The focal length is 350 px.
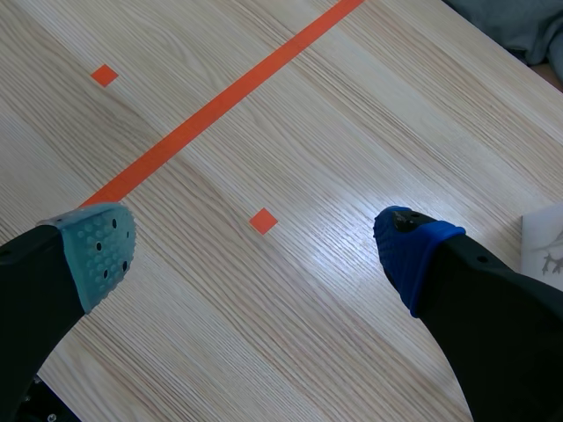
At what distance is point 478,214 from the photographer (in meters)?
0.366

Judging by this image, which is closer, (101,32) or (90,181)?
(90,181)

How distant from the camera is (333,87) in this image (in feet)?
1.266

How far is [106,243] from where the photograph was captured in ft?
0.333

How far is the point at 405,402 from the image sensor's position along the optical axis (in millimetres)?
296

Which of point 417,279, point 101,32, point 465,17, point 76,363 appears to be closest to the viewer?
point 417,279

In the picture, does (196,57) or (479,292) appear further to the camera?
(196,57)

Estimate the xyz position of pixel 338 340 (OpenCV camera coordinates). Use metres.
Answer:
(0.045, 0.116, 0.303)

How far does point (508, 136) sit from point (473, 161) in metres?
0.065

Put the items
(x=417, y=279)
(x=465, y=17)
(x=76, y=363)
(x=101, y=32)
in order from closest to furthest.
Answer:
(x=417, y=279) → (x=76, y=363) → (x=101, y=32) → (x=465, y=17)

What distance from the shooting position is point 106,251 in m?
0.102

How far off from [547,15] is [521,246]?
1.255ft

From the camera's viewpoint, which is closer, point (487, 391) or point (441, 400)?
point (487, 391)

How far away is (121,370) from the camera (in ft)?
0.881

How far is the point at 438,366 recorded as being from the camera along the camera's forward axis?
0.310 meters

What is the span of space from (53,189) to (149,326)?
150 millimetres

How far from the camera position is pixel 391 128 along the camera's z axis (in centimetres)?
38.2

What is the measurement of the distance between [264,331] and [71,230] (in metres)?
0.233

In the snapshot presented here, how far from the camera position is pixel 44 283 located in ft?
0.260

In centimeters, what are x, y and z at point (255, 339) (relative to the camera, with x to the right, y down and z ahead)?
(-2.7, 11.1, 29.2)

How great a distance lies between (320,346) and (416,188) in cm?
18.9

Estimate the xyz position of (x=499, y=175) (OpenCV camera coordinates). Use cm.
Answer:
(24.1, -3.8, 38.6)

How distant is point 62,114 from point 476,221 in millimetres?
430
